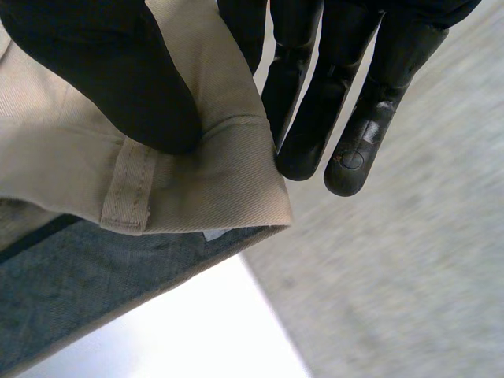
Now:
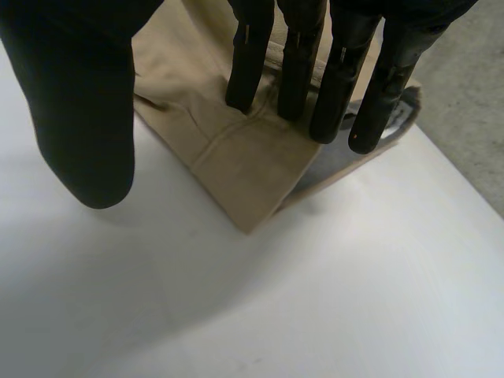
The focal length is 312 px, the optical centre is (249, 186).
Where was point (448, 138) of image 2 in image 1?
[259, 270]
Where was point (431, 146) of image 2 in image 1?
[247, 277]
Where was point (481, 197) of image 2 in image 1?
[274, 315]
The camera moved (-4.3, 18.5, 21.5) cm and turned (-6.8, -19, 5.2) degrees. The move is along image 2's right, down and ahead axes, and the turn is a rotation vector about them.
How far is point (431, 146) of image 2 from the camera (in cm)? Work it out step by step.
In image 1: (247, 277)
Lens distortion: small
Corrected for the turn = (247, 277) rotated by (6.8, 19, -5.2) degrees = (360, 237)
Shift in y = 237 - 146 = 91 px
Pixels from centre = 237 - 186 = 51 px
Depth = (focal length * move down - pixels from centre * move ahead) / shift = (312 * 18.5 - 51 * 21.5) / 91 = (5772 - 1096.5) / 91 = 4675.5 / 91 = 51.4 cm
